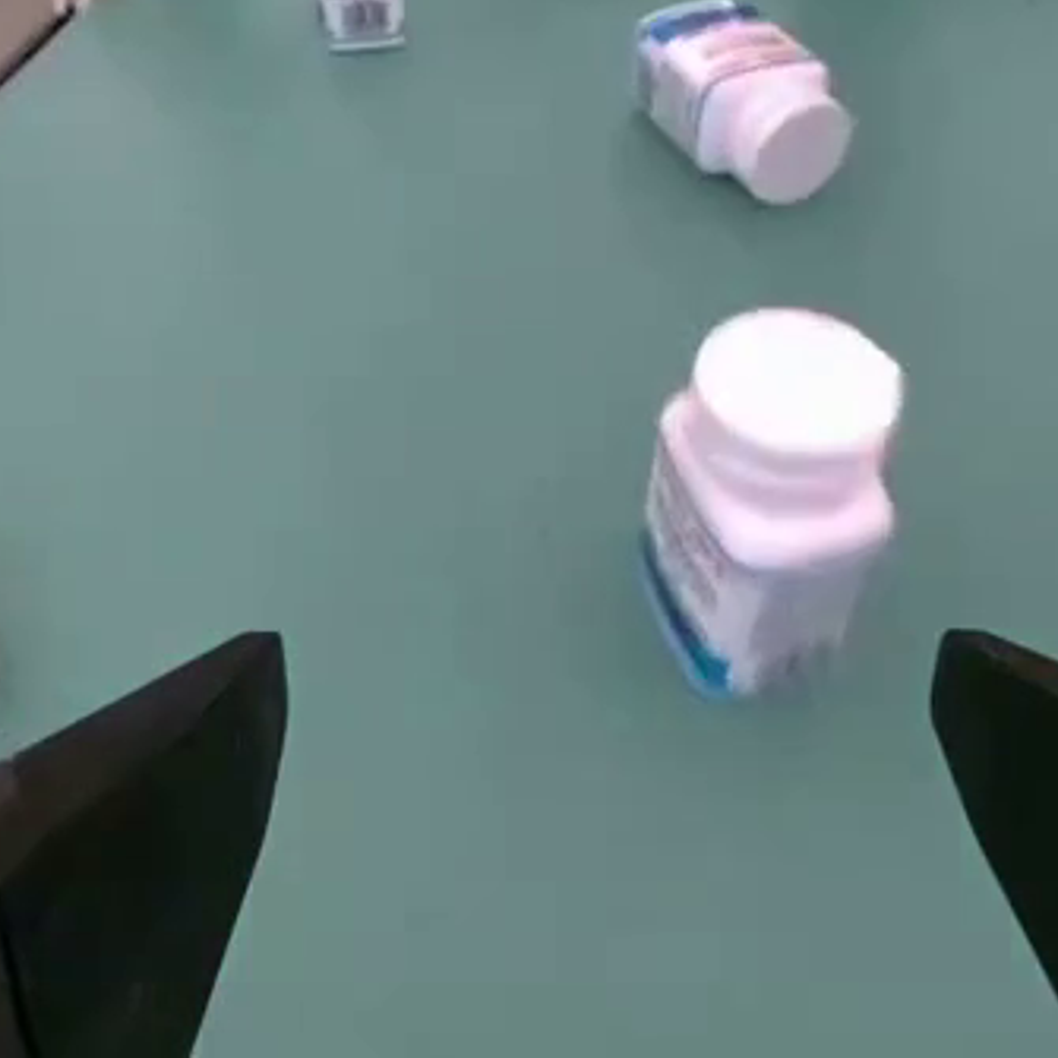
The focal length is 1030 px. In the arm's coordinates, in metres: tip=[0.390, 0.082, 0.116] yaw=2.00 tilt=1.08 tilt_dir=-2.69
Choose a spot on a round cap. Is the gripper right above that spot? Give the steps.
Round cap: pixel (797, 380)
Spot straight below the gripper: (586, 996)
Error right in the picture ≈ 0.041 m
Error up in the picture ≈ 0.085 m
Picture right, in the arm's axes = (cos(yaw), sin(yaw)) = (cos(2.00), sin(2.00)) = (-0.416, 0.909)
Picture up, in the arm's axes = (-sin(yaw), cos(yaw)) = (-0.909, -0.416)
Move = error right × picture right + error up × picture up = 0.041 × (-0.416, 0.909) + 0.085 × (-0.909, -0.416) = (-0.094, 0.002) m
Goal = tip + move = (0.390, 0.082) + (-0.094, 0.002) = (0.296, 0.084) m
Distance to move = √((-0.094)² + 0.002²) = 0.094 m
Lined up (within 0.02 m)? 0.094 ≥ 0.02, so no
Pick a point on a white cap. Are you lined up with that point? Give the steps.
White cap: pixel (791, 124)
Spot straight below the gripper: (586, 996)
Error right in the picture ≈ 0.078 m
Error up in the picture ≈ 0.257 m
Picture right, in the arm's axes = (cos(yaw), sin(yaw)) = (cos(2.00), sin(2.00)) = (-0.416, 0.909)
Picture up, in the arm's axes = (-sin(yaw), cos(yaw)) = (-0.909, -0.416)
Move = error right × picture right + error up × picture up = 0.078 × (-0.416, 0.909) + 0.257 × (-0.909, -0.416) = (-0.266, -0.036) m
Goal = tip + move = (0.390, 0.082) + (-0.266, -0.036) = (0.124, 0.046) m
Distance to move = √((-0.266)² + (-0.036)²) = 0.268 m
Lined up (within 0.02 m)? 0.268 ≥ 0.02, so no
